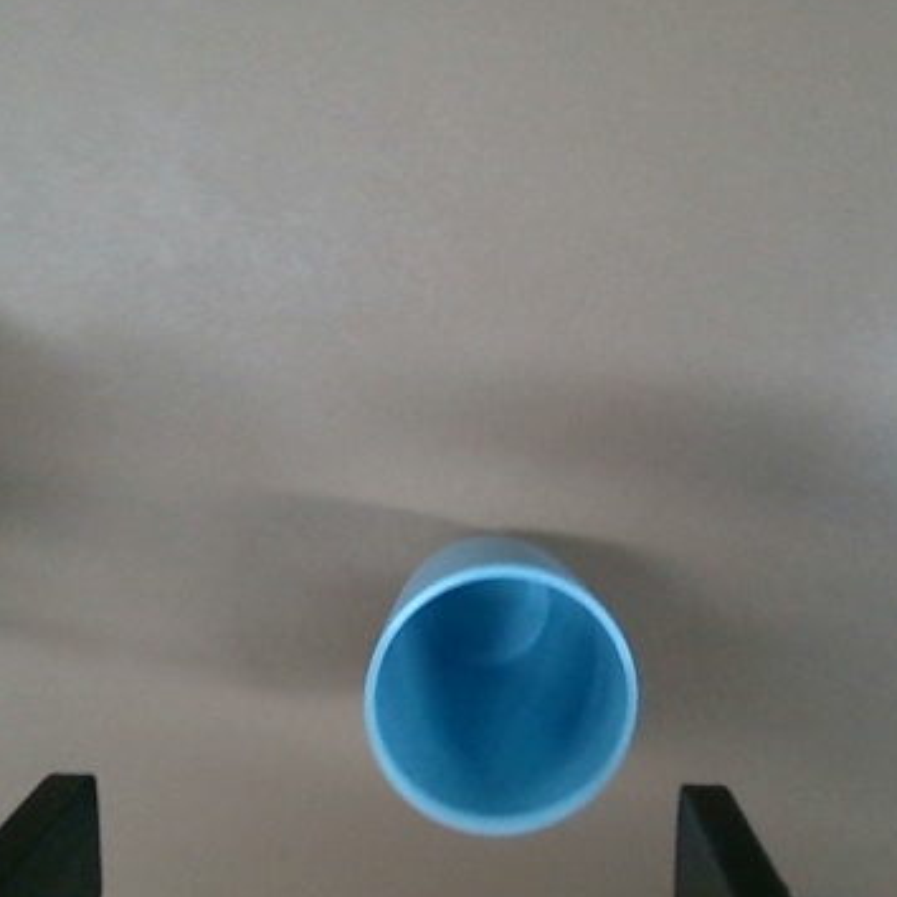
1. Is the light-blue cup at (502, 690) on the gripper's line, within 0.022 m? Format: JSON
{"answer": false}
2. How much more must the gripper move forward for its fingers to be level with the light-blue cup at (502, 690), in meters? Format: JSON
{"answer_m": 0.205}
